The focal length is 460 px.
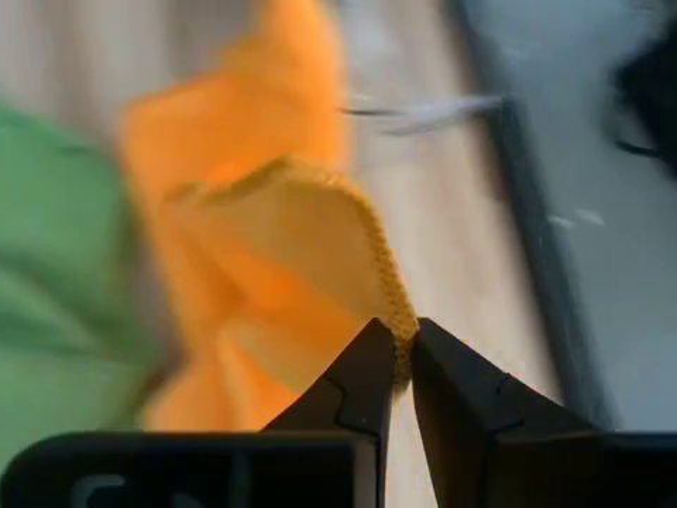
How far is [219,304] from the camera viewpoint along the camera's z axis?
0.721ft

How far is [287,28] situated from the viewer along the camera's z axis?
0.662 feet

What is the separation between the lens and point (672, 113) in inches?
68.29

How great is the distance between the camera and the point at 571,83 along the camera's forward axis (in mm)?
1823

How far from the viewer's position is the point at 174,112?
261 millimetres

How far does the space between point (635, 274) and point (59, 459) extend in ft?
6.61

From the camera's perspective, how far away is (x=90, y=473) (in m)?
0.04

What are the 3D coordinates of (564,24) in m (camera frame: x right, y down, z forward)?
(0.974, -0.986, 1.910)

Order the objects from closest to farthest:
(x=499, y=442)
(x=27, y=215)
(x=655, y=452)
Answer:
(x=655, y=452)
(x=499, y=442)
(x=27, y=215)

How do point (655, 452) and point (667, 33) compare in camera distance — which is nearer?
point (655, 452)

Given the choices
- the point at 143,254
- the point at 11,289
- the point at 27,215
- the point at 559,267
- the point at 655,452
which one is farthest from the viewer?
the point at 559,267

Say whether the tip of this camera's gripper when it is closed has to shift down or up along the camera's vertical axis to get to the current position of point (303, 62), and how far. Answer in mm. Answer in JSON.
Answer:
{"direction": "up", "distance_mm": 103}

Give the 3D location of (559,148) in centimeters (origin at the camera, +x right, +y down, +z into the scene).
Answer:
(83.9, -39.9, 169.3)

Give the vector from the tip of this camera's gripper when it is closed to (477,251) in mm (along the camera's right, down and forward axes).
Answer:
(95, -21, 252)

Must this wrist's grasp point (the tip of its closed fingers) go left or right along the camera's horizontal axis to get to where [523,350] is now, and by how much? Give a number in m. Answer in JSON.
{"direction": "right", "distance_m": 0.130}

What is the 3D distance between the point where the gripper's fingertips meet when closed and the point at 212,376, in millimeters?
135

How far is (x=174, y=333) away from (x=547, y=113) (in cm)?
181.1

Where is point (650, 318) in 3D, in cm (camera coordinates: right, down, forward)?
(117.9, 24.2, 165.4)

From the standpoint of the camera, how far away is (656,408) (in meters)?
1.54

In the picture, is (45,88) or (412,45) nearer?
(45,88)

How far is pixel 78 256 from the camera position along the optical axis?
233mm

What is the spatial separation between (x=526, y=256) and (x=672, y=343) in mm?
1735

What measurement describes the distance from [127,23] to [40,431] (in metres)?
0.25

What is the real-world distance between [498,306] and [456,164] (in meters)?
0.12

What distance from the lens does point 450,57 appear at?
1.342ft

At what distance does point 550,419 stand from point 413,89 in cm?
36.2

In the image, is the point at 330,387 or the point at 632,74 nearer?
the point at 330,387
